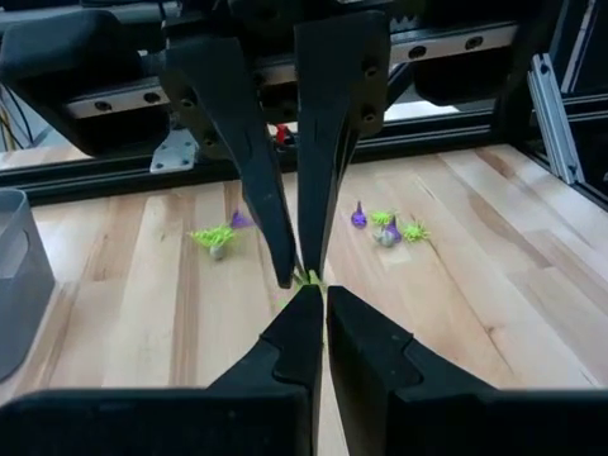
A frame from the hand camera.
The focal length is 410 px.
I need to know which of pixel x=488, y=310 and pixel x=514, y=151 is farther from the camera. Pixel x=514, y=151.
Could you estimate how far pixel x=177, y=324 is from the camera? Answer in inches. No need to be exact. Its depth is about 12 inches.
Identify whichever of pixel x=494, y=366 and pixel x=44, y=44 lies farther from the camera. Pixel x=494, y=366 lies farther out.
Can you measure pixel x=514, y=151 to pixel x=227, y=285? Answer in inches. No need to be exact. Approximately 15 inches.
Is pixel x=227, y=285 more than 10 inches from where the picture was taken? (Y/N) Y.
Estimate the distance between the camera and pixel x=599, y=337. Answer in inches. No need to be exact. Its depth is about 11 inches.
